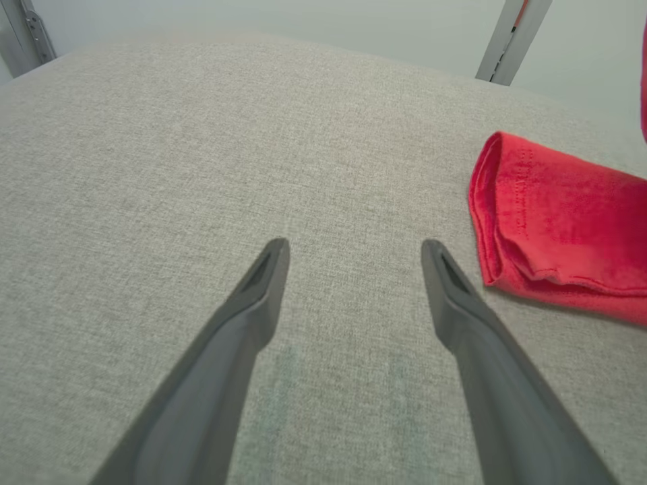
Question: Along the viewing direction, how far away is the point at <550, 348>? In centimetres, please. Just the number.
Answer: 15.2

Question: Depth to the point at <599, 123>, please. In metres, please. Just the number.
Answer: 0.313

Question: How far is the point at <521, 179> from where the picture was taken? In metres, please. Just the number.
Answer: 0.181

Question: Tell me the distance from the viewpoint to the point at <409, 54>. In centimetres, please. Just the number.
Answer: 61.9

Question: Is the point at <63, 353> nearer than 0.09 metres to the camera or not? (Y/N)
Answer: N

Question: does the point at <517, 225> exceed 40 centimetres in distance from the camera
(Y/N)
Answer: N

